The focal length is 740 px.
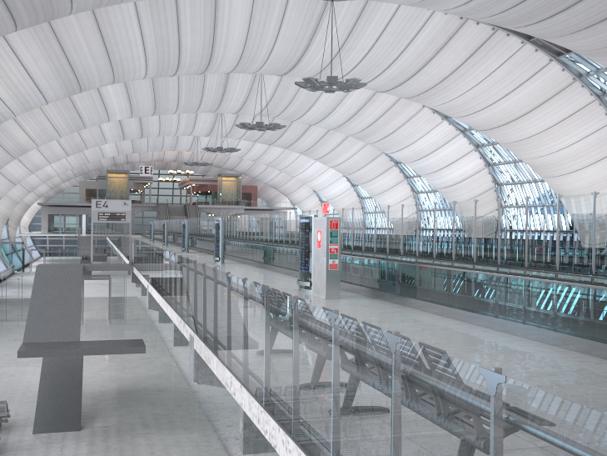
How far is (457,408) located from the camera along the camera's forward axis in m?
3.01

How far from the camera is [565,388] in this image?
7.36m

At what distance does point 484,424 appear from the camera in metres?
2.80

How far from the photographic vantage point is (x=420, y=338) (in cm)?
1065

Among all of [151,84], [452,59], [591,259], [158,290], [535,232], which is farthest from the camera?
[151,84]

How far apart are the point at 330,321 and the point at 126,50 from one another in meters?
40.4

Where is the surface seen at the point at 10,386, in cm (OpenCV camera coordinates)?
(-1181, 638, 3008)

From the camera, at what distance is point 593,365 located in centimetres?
861

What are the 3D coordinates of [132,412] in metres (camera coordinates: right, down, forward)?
(-5.98, 6.46, 26.05)

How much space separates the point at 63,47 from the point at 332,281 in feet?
96.9

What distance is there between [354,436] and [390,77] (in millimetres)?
46463

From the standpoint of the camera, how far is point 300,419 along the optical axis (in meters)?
5.32

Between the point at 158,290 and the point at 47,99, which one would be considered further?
the point at 47,99

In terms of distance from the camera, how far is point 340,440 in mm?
4435

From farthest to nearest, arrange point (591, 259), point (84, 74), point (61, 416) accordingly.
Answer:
point (84, 74)
point (61, 416)
point (591, 259)

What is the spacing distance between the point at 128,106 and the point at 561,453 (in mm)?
62021

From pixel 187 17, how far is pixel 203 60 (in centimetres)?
483

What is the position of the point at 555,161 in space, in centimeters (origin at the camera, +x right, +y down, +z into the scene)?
(1826, -482, 5298)

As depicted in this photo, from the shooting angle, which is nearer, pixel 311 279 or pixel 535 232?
pixel 535 232

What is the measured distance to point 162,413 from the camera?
2585 centimetres

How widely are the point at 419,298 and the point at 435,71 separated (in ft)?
117

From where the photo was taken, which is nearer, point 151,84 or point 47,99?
point 47,99

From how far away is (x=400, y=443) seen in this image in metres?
3.57
